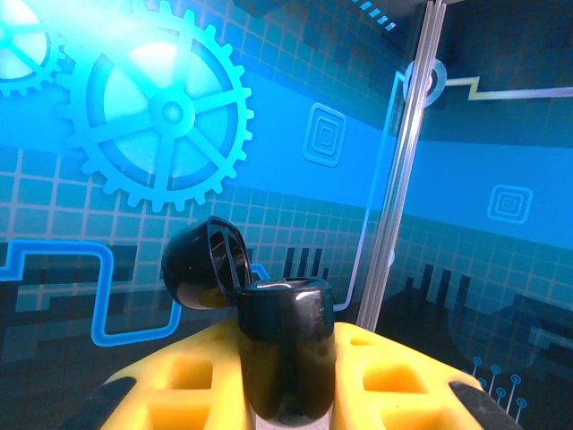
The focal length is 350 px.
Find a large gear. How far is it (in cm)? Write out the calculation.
Position in the image: (144, 29)
Edges: (111, 35), (208, 190)
Span in the image = √((208 - 111)² + (190 - 35)²) = 183 px
Physical span ≈ 24.6 cm
Distance from the camera = focal length · physical span / span in the image = 350 · 24.6 / 183 = 47.0 cm
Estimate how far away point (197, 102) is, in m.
0.53
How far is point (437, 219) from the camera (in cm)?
83.4
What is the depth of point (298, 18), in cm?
62.1
